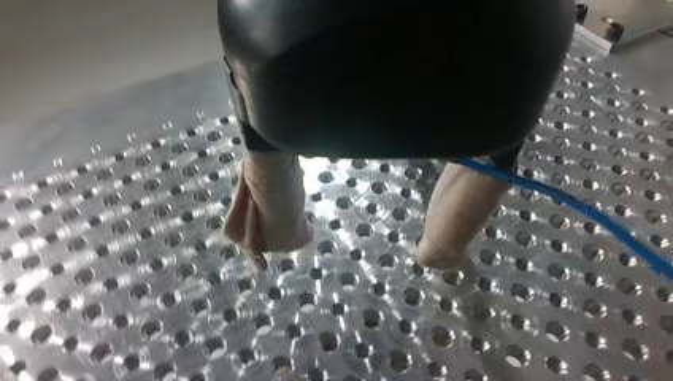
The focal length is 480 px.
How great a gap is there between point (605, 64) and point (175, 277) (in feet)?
0.921

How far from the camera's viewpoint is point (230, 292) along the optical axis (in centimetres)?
20.5

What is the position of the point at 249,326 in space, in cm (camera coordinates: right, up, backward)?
(-3.7, -4.9, -19.5)

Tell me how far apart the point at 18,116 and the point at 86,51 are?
7.2cm

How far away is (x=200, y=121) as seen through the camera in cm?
27.8

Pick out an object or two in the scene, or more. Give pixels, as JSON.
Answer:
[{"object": "blue cable", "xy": [581, 205]}]

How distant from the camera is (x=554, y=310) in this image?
19.5 cm

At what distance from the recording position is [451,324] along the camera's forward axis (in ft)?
0.631

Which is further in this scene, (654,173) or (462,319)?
(654,173)

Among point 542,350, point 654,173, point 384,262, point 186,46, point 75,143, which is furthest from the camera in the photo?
point 186,46

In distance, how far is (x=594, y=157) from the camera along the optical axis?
249 mm

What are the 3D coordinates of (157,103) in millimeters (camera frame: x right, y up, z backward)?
(-110, 61, -289)

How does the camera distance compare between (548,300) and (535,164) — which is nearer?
(548,300)

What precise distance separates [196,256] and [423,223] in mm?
105

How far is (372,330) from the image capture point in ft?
0.628

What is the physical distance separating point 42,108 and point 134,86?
0.056 m

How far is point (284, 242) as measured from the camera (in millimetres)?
154

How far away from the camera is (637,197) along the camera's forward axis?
9.11 inches
